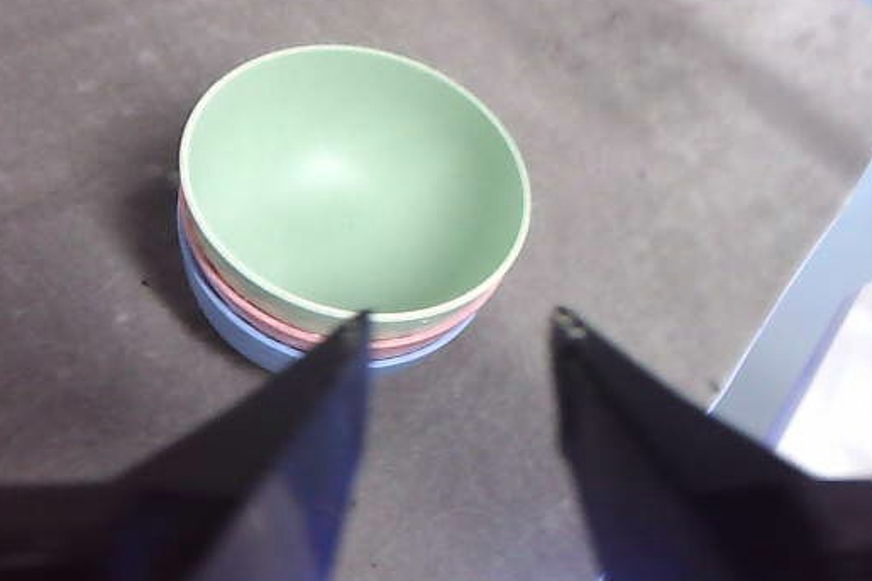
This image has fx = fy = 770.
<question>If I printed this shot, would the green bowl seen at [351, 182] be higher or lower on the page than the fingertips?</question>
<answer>higher</answer>
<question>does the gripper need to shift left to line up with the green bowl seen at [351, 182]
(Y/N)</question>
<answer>Y</answer>
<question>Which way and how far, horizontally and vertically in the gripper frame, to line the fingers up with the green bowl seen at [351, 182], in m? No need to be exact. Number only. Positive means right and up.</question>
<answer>-0.06, -0.07</answer>
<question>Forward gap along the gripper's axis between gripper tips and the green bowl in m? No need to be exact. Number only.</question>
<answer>0.27</answer>
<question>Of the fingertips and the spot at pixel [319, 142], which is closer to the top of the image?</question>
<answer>the spot at pixel [319, 142]</answer>
